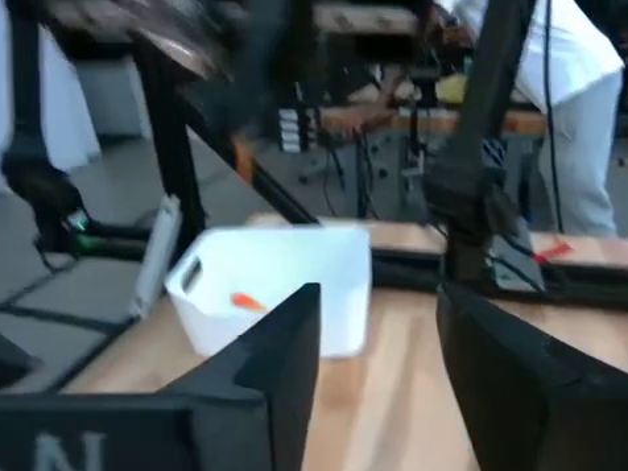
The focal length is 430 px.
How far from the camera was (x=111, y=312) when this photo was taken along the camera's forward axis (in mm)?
2170

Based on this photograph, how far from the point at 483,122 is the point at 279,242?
27.7 centimetres

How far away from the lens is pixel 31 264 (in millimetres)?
2670

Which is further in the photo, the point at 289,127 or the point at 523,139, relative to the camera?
the point at 289,127

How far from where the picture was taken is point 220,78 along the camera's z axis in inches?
6.74

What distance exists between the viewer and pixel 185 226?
1.913 ft

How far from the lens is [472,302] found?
9.1 cm

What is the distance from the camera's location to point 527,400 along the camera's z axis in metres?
0.067

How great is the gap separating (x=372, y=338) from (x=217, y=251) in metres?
0.217

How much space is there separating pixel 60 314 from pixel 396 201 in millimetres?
1950

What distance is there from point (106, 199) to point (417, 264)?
3.334 metres

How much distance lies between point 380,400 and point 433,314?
5.44 inches

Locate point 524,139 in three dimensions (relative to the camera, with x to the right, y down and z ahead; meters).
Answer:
(0.683, -0.313, 1.332)

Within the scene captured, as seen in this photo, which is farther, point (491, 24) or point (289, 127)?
point (289, 127)

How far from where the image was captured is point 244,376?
6.2 cm

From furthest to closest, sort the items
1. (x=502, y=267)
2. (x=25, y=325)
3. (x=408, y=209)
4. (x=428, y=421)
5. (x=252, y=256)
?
(x=408, y=209) > (x=25, y=325) > (x=252, y=256) > (x=502, y=267) > (x=428, y=421)

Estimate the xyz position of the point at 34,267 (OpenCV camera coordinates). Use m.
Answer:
(-1.624, 0.185, 2.630)

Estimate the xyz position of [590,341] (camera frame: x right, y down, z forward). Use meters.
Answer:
(0.279, 0.107, 0.409)

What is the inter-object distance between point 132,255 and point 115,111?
14.627 feet

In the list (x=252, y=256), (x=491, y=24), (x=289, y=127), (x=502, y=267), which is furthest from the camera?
(x=289, y=127)

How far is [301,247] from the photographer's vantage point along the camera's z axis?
0.541 meters

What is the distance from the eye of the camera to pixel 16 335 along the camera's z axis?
80.97 inches

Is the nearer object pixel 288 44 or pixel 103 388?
pixel 288 44
